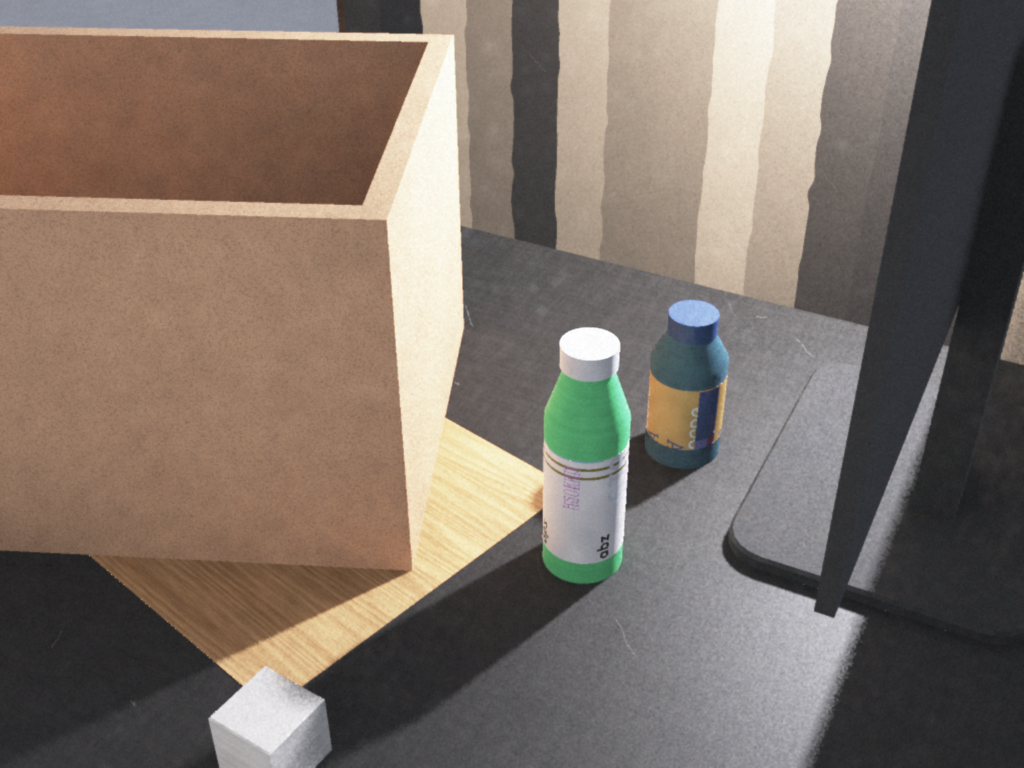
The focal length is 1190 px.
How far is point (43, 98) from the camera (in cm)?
79.3
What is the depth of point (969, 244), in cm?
59.6
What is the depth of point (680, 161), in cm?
115.0
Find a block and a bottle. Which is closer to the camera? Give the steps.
Block: pixel (271, 725), depth ≈ 53.8 cm
Bottle: pixel (585, 460), depth ≈ 61.5 cm
Comparison: 53.8 < 61.5
Closer: block
